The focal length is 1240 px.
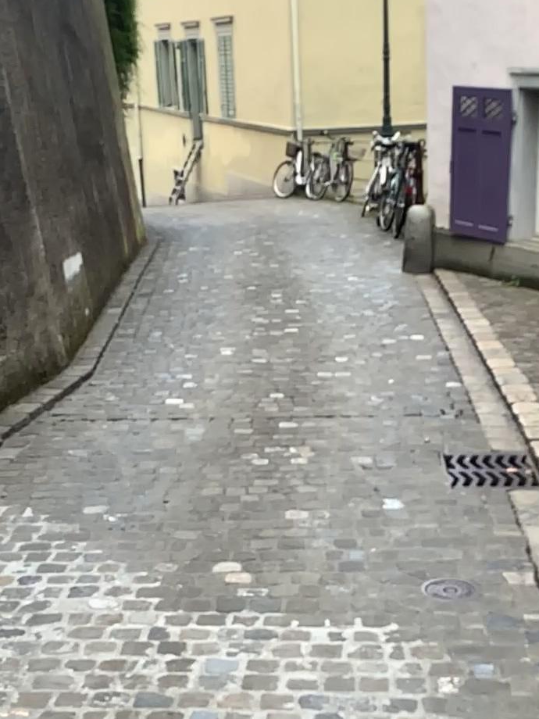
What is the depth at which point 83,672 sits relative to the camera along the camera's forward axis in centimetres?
330

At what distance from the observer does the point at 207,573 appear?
398cm

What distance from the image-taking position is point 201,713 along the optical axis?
121 inches

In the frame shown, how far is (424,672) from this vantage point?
3.28 meters
